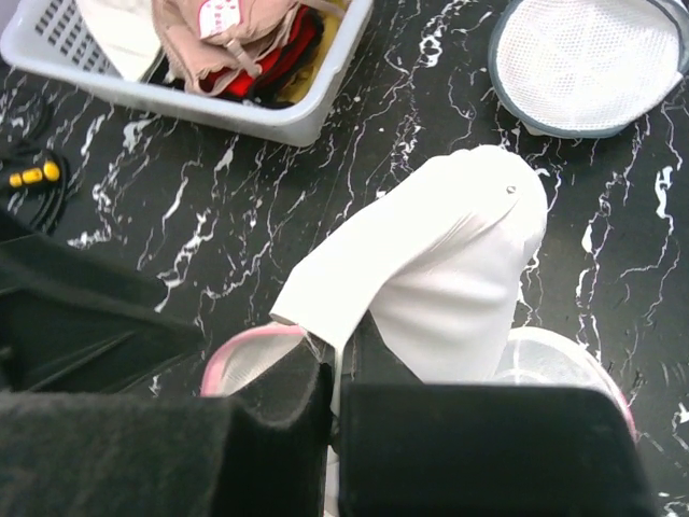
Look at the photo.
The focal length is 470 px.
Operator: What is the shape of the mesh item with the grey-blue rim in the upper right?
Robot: Roughly round
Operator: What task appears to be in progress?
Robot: The gripper appears to be sorting garments, possibly into mesh laundry bags.
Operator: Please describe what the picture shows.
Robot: A dark gripper holds a piece of white fabric above a black surface with white marbling, with a light-coloured basket of garments and white mesh items nearby.
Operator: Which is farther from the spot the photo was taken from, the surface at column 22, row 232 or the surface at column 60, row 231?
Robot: It's the surface at column 60, row 231.
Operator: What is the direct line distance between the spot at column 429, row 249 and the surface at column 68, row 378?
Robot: ~15.7 centimeters
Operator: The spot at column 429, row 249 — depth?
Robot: I'd say 13.9 centimeters.
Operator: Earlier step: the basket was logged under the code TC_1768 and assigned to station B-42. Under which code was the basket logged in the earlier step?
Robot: The basket was logged under the code TC_1768.
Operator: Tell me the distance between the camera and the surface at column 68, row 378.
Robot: It's about 19.4 centimeters away.
